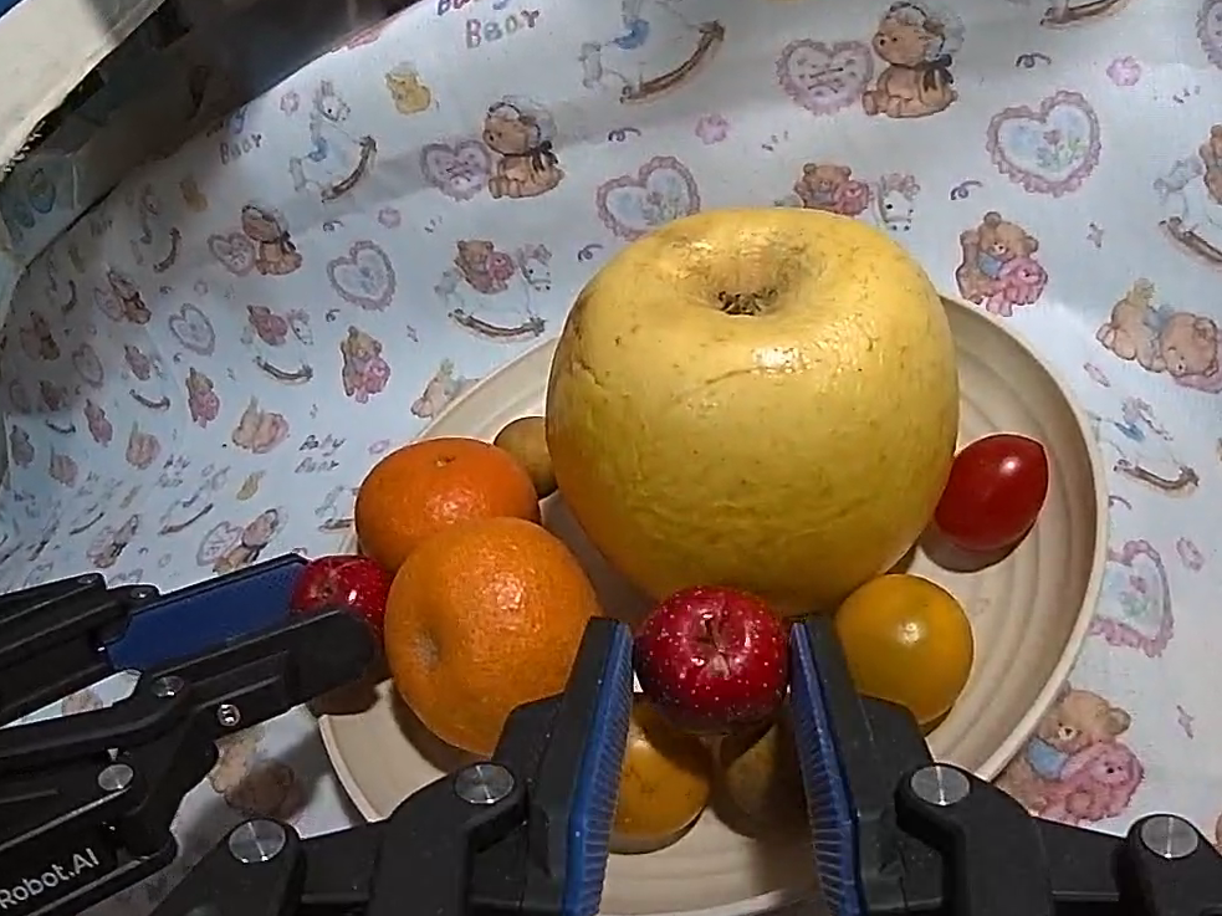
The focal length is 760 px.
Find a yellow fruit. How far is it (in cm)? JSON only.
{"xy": [755, 374], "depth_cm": 12.5}
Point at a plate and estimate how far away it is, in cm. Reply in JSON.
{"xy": [1031, 604], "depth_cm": 14.5}
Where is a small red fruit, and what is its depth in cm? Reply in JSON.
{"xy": [712, 644], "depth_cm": 12.2}
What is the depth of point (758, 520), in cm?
13.0
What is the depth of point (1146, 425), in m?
0.201
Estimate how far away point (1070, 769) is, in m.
0.125
